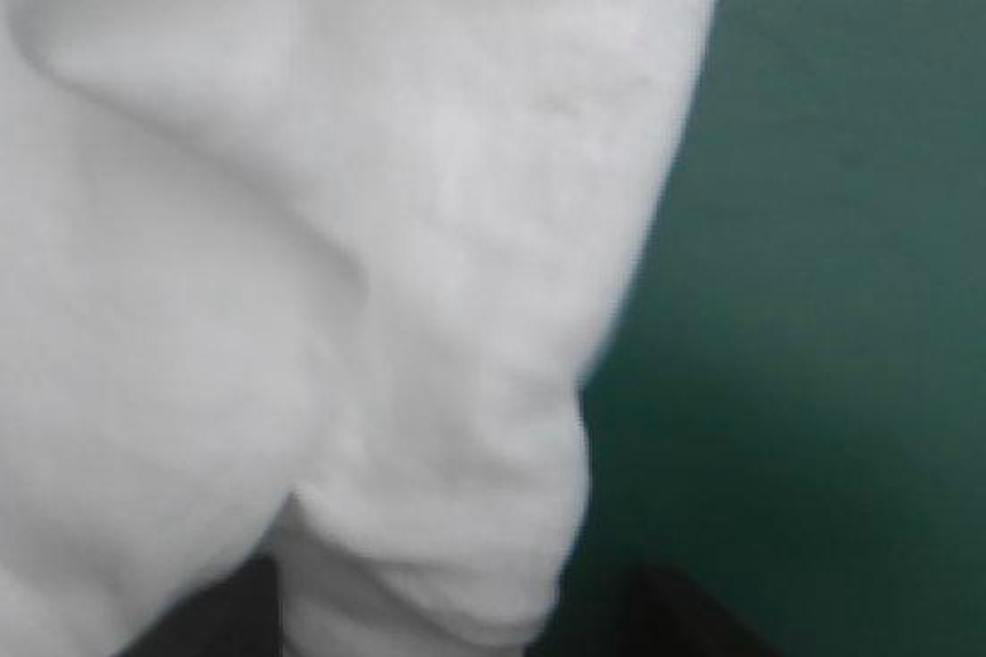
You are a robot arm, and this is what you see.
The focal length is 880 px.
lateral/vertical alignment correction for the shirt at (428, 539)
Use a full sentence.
Aligning the claw with the shirt at (428, 539) in the gripper frame takes 3 mm left and 15 mm up.

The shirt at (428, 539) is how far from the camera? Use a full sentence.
The shirt at (428, 539) has a depth from the camera of 113 mm.

